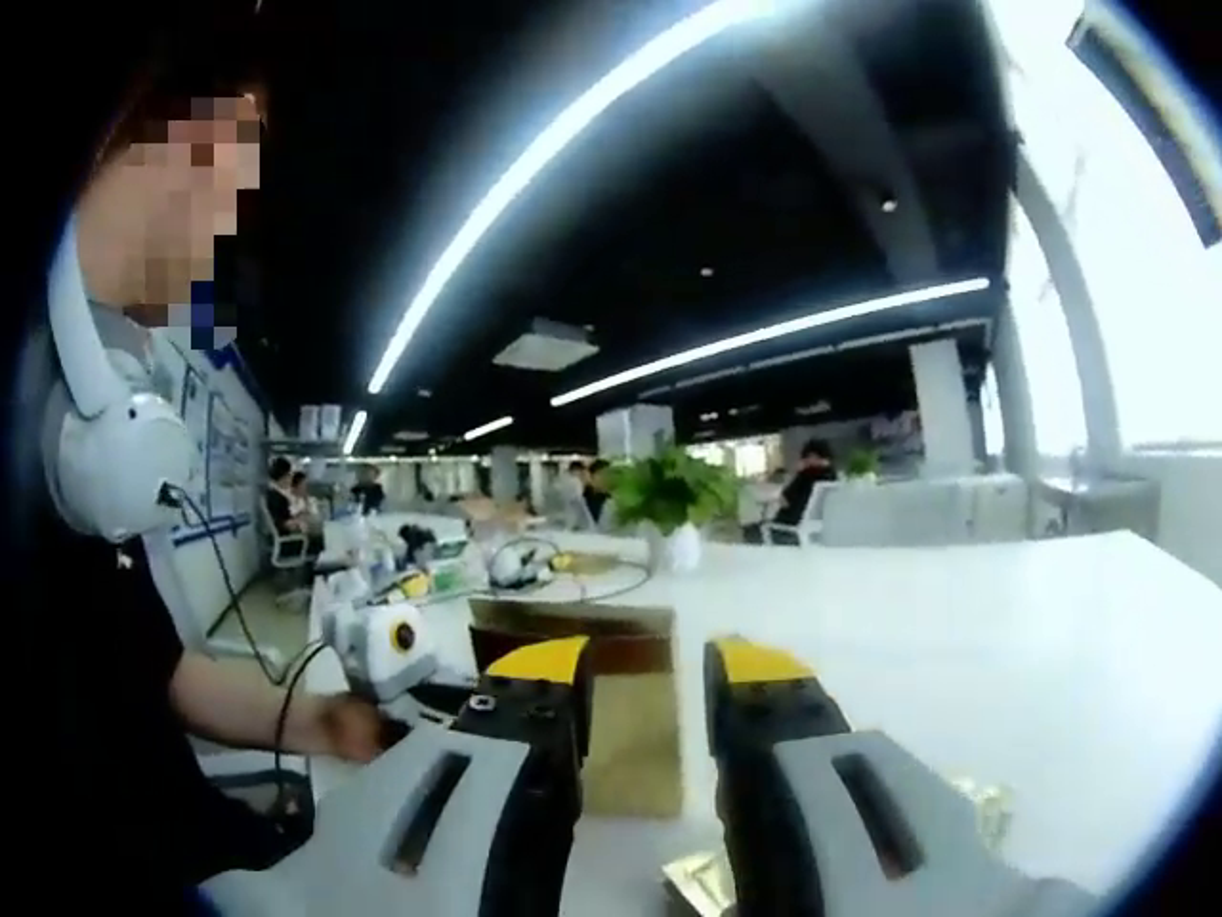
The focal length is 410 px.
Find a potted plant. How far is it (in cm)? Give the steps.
Pixel: (669, 491)
Edges: (613, 467), (698, 525)
Apparent size = sqrt((698 - 613)^2 + (525 - 467)^2) = 103 px
True size: about 25.8 cm
Depth = focal length * true size / apparent size = 410 * 25.8 / 103 = 102.7 cm
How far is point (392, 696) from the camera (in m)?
0.216
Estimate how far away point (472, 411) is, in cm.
552.8
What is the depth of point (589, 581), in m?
0.930
